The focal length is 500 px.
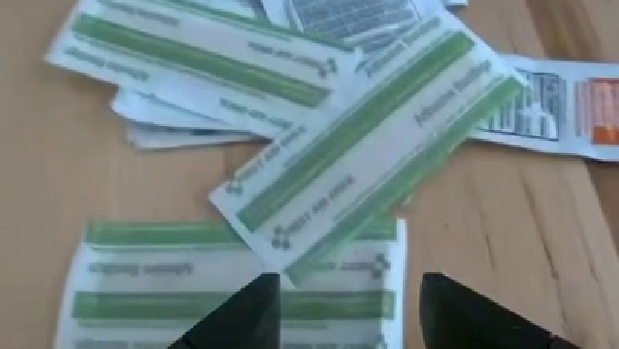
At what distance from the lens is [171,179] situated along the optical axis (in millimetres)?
140

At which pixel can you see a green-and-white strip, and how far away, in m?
[164,303], 0.124 m

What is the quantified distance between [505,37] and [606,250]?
69 millimetres

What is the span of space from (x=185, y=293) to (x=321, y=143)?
0.054 meters

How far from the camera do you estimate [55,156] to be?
14.6 cm

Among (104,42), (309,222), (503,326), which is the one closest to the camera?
(503,326)

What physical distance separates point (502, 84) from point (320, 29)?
5.5 centimetres

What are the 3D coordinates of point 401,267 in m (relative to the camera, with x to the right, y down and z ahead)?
(0.023, 0.024, 0.125)

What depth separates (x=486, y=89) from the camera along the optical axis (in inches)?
5.61

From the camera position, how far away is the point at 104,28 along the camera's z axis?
157mm

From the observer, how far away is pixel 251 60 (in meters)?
0.148

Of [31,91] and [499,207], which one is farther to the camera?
[31,91]

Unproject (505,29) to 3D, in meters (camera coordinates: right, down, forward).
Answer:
(0.060, -0.044, 0.154)

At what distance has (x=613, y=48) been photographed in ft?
0.486

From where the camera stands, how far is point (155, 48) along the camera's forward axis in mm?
152

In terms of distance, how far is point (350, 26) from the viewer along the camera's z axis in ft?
0.496

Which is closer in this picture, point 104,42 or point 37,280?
point 37,280

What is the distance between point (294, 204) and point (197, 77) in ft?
0.160
